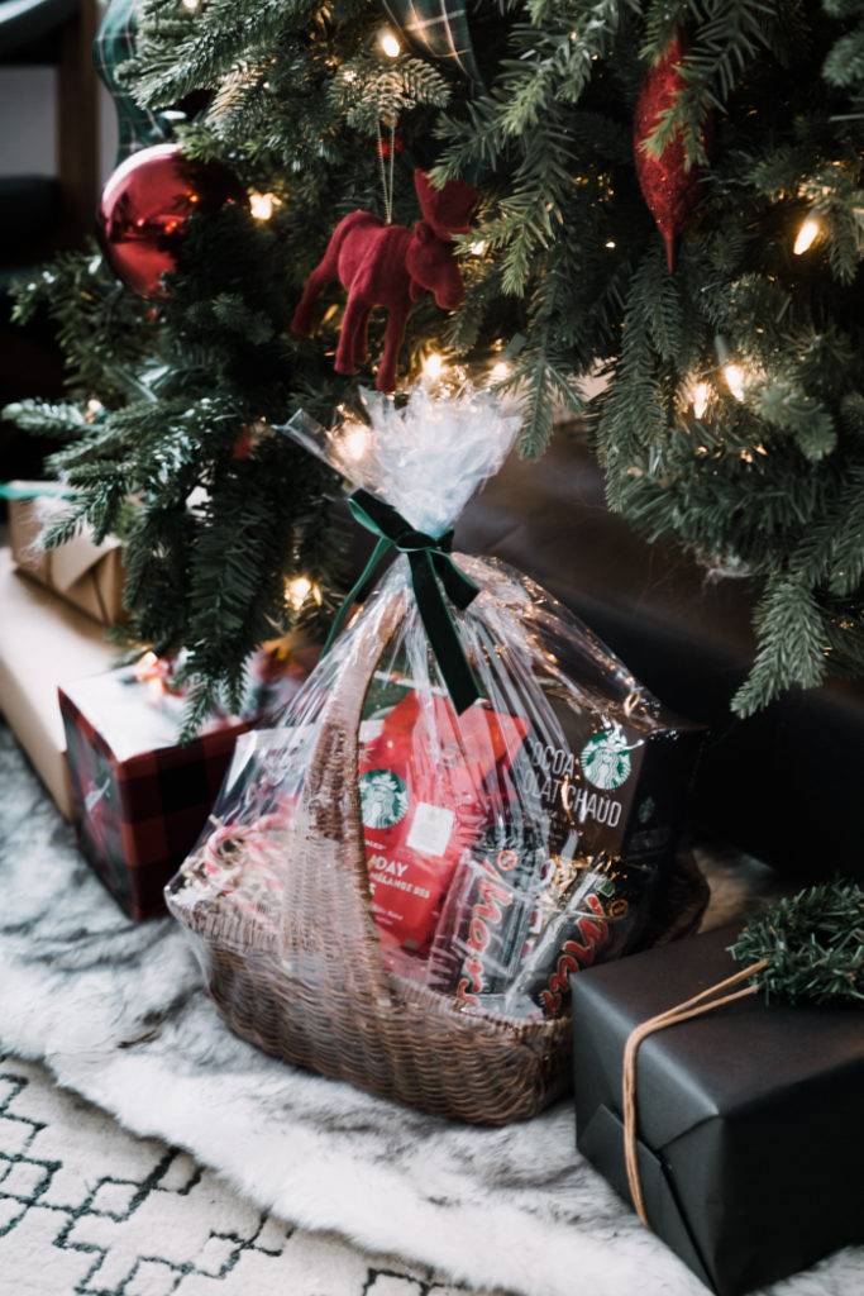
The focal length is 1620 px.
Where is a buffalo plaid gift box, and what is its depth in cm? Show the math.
Pixel: (153, 772)
Opposite edges: (94, 866), (262, 656)
Size in the image = √((262 - 94)² + (866 - 656)²) = 269 px
Actual size ≈ 22.5 cm
Depth = focal length · actual size / size in the image = 1620 · 22.5 / 269 = 135.5 cm
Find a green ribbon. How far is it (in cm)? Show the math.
Pixel: (423, 586)
Opposite edges: (366, 490), (477, 697)
Size in the image = √((477 - 366)² + (697 - 490)²) = 235 px
Actual size ≈ 16.7 cm
Depth = focal length · actual size / size in the image = 1620 · 16.7 / 235 = 115.1 cm
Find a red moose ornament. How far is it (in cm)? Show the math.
Pixel: (390, 271)
Opposite edges: (335, 370), (463, 182)
Size in the image = √((463 - 335)² + (370 - 182)²) = 227 px
Actual size ≈ 15.9 cm
Depth = focal length · actual size / size in the image = 1620 · 15.9 / 227 = 113.5 cm
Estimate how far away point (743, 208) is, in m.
1.020
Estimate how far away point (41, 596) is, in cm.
171.8
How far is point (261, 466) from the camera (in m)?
1.326
